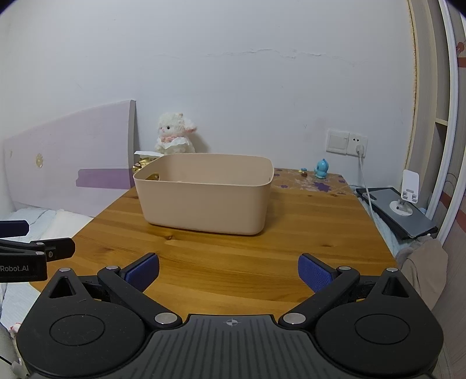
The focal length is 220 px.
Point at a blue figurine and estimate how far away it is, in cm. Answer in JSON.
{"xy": [321, 168], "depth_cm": 71.9}
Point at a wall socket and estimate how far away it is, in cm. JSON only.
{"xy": [347, 141], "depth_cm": 72.3}
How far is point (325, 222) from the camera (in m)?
0.487
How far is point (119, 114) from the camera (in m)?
0.764
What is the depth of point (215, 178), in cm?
58.5
